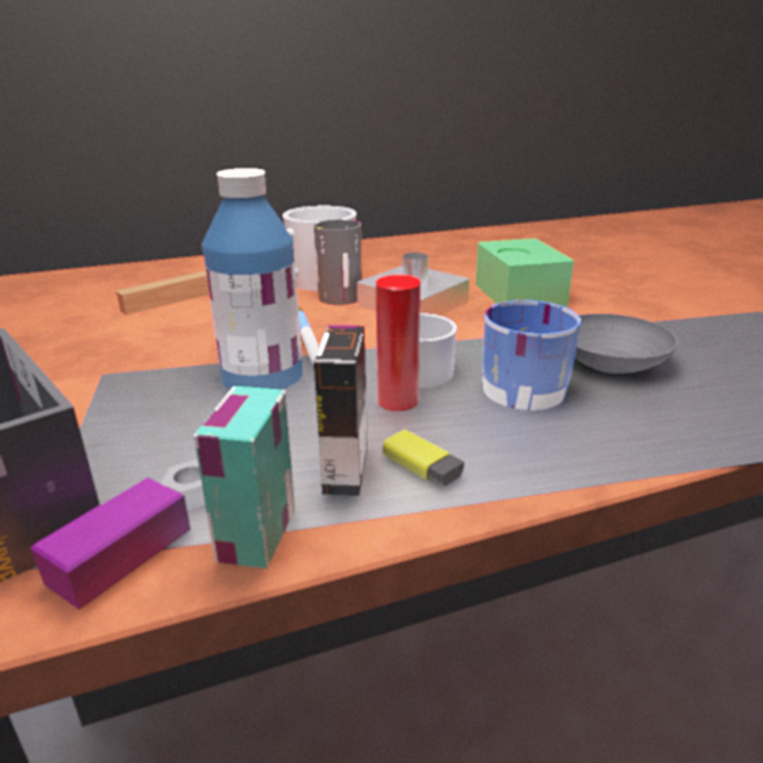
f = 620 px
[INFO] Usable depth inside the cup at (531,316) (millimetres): 55 mm
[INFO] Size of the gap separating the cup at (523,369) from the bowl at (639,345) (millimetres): 15 mm
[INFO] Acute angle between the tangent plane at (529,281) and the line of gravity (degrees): 0°
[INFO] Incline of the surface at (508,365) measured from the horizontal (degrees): 88°
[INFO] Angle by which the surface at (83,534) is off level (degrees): 0°
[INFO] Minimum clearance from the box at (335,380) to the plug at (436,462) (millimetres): 9 mm
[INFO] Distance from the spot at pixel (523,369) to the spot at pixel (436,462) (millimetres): 100 mm
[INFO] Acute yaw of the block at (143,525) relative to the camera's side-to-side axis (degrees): 56°
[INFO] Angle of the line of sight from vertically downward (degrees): 63°
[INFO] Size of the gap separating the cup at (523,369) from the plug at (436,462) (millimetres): 80 mm
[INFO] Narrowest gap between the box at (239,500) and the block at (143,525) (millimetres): 21 mm
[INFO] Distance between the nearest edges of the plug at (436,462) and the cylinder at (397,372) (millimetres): 40 mm
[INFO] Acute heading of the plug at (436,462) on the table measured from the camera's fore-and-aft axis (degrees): 43°
